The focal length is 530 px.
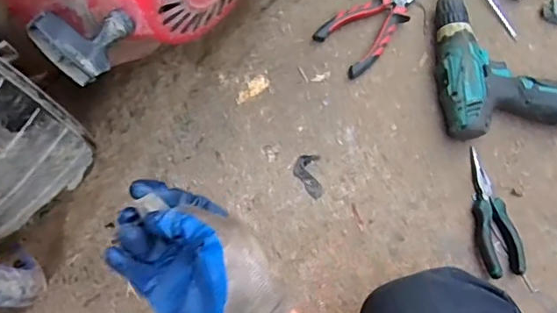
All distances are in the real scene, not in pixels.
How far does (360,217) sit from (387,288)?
0.124 meters

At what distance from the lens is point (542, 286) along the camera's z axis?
58.6cm

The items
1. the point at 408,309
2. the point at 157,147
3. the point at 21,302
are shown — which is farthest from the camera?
the point at 157,147

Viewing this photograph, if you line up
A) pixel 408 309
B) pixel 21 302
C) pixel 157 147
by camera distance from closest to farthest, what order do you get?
pixel 21 302 < pixel 408 309 < pixel 157 147

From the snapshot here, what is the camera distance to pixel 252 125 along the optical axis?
0.610 meters

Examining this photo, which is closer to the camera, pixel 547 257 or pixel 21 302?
pixel 21 302

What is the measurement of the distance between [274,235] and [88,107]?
0.770 ft

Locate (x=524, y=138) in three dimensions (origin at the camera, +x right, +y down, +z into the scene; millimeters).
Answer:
(298, -22, 620)

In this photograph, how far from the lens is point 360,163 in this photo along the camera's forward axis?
611 mm

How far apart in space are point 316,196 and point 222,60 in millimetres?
190

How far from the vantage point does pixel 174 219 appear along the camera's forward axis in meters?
0.379

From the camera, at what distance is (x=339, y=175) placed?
0.607m

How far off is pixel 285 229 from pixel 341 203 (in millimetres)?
70

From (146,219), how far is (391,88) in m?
0.356

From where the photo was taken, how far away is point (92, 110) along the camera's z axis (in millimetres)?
493

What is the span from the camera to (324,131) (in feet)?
2.014

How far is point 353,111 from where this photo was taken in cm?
62.0

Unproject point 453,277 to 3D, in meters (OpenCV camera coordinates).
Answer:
(0.161, 0.111, 0.479)

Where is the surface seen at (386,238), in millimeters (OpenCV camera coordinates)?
(124, 93, 601)

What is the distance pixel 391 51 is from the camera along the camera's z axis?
63.7 centimetres

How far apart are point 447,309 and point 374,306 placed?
71mm

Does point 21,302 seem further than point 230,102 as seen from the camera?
No

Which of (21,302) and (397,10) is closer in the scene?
(21,302)
